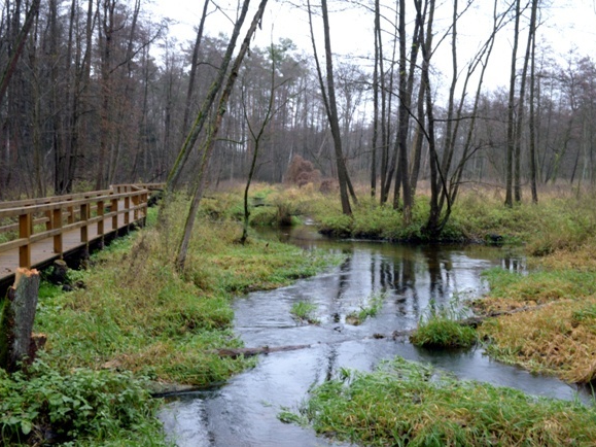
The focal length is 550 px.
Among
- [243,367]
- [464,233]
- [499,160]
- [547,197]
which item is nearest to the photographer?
[243,367]

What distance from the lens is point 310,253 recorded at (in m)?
18.1

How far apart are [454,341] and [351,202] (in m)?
21.7

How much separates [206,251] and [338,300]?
5.24 meters

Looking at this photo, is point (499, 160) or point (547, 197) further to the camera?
point (499, 160)

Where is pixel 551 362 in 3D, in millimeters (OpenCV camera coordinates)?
(3554, 1945, 7771)

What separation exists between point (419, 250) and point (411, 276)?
5525 mm

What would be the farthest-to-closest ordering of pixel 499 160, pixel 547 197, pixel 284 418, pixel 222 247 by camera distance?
pixel 499 160 → pixel 547 197 → pixel 222 247 → pixel 284 418

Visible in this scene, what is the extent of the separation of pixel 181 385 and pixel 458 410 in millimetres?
3179

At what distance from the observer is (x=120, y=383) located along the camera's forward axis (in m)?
5.57

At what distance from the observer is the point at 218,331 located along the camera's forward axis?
8.83 meters

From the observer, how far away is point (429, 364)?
7710 mm

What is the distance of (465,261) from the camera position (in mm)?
17668

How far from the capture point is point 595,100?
42.1 meters

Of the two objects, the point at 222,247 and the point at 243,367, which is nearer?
the point at 243,367

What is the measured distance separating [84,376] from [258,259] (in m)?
10.2

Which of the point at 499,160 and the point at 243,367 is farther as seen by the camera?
the point at 499,160

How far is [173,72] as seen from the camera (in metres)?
46.2

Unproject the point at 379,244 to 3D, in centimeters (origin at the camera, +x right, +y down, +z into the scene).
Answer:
(328, 85, 2219)

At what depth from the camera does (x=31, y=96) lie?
2388 cm

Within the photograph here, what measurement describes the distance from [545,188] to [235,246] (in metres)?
24.9

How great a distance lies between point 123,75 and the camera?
28.7 meters

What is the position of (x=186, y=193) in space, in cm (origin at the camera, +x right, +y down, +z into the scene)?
(-385, -105, 1887)
